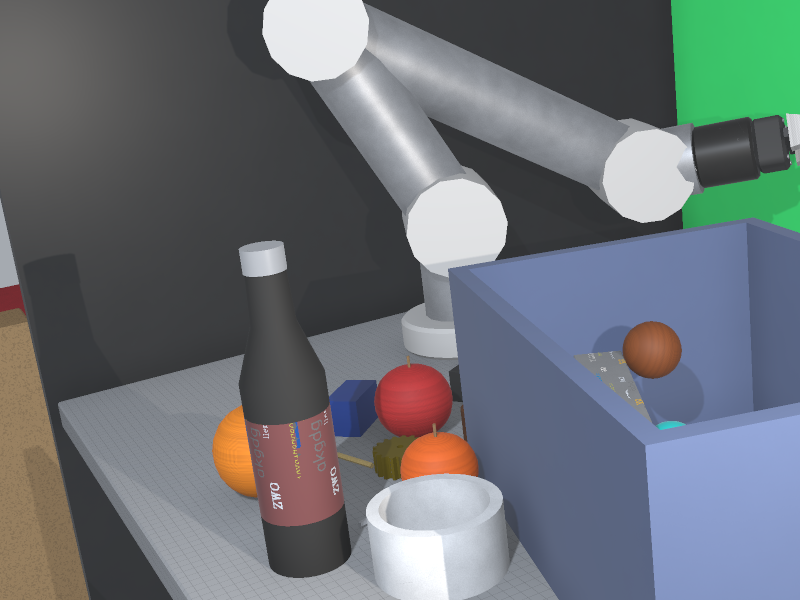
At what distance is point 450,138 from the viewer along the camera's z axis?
135.5 cm

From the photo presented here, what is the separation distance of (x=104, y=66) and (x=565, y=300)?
22.75 inches

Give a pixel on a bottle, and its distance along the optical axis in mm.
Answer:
[289,426], 734 mm

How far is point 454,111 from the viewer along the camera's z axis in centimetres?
117.0

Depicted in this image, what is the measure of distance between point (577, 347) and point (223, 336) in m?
0.518

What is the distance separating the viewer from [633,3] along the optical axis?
4.728 ft

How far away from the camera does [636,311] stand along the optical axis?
0.888 meters

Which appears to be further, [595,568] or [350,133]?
[350,133]

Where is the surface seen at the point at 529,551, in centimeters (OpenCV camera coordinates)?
(8.9, 17.3, 75.3)

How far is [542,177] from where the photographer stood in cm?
142.7

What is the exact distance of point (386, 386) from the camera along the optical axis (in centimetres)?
95.9

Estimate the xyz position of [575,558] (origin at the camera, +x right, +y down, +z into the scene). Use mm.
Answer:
(103, 152, 644)

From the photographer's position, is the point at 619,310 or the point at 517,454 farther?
the point at 619,310

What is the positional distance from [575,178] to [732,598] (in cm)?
77.5

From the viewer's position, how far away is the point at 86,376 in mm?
1205

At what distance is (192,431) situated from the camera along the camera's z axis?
106.3 centimetres

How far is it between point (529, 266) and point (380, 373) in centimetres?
33.9
